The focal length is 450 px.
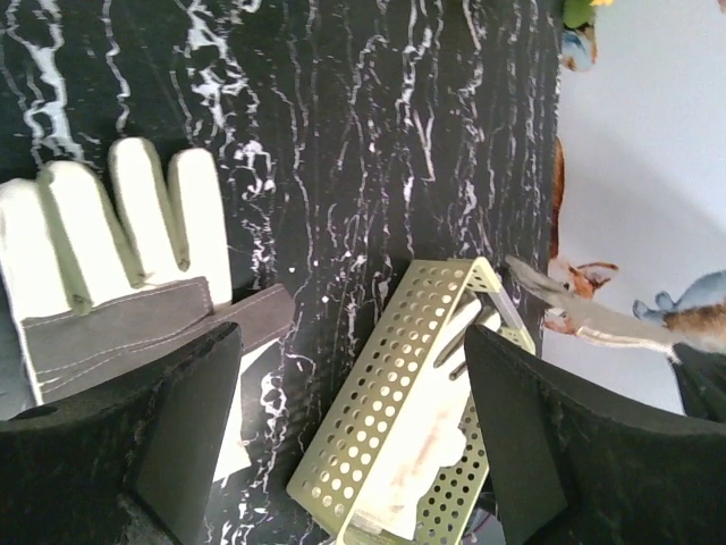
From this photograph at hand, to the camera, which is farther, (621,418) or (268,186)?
(268,186)

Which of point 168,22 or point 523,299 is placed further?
point 523,299

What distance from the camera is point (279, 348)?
1.262 ft

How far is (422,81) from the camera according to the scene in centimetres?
47.3

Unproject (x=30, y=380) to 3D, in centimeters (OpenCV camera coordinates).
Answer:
(-19.2, 6.2, 26.0)

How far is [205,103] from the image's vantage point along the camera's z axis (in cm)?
31.2

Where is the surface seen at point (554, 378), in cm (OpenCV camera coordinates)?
(4.3, 2.2, 9.5)

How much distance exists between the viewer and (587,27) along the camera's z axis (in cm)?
74.2

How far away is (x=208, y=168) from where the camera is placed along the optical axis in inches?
12.09

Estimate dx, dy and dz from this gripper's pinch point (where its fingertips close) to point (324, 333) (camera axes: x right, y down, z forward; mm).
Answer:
(-27, 35, 271)

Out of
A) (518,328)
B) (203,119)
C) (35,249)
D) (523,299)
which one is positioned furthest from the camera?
(523,299)

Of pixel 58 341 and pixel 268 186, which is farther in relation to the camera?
pixel 268 186

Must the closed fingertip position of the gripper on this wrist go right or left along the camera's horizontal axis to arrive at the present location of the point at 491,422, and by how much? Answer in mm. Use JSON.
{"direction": "right", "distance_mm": 38}

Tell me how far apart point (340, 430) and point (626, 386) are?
59.7 centimetres

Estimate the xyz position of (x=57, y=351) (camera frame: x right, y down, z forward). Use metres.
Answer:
(-0.174, 0.044, 0.258)

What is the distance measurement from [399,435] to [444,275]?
0.170 metres

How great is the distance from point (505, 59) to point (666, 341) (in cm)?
39.7

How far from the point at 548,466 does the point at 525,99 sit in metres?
0.658

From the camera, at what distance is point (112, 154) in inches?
10.29

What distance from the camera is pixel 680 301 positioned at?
2.266 ft

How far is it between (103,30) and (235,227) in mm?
147

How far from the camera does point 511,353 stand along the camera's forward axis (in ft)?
0.367

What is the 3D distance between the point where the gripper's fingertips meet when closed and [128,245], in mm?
194

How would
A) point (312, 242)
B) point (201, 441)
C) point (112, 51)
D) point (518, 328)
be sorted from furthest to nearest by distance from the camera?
1. point (518, 328)
2. point (312, 242)
3. point (112, 51)
4. point (201, 441)

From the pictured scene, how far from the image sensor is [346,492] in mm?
363

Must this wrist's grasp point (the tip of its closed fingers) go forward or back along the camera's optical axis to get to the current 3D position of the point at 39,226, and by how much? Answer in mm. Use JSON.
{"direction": "forward", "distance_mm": 93}

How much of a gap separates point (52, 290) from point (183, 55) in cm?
17.3
